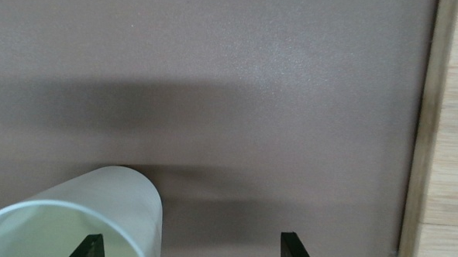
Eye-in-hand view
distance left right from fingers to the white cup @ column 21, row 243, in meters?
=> For the white cup @ column 21, row 243: 0.080 m left.
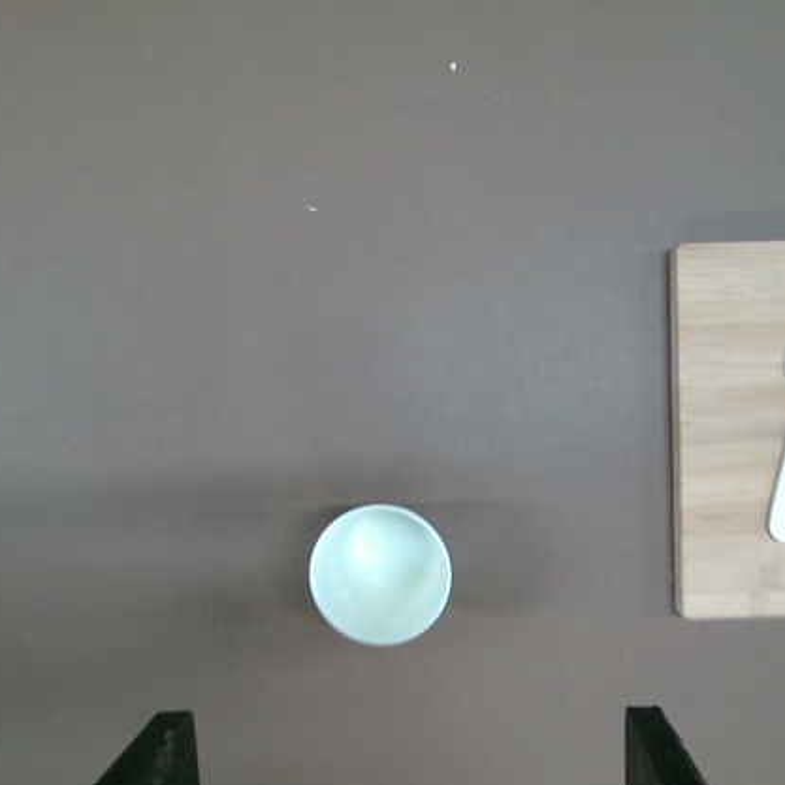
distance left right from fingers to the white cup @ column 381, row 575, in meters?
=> For the white cup @ column 381, row 575: 0.033 m left.
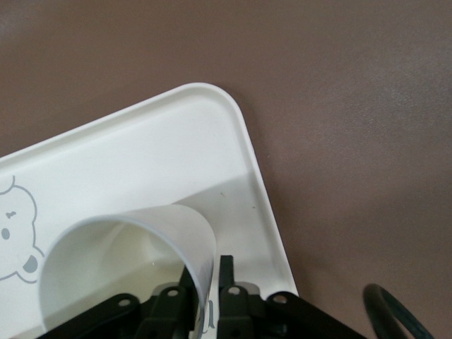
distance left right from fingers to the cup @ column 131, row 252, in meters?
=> For the cup @ column 131, row 252: 0.055 m left.
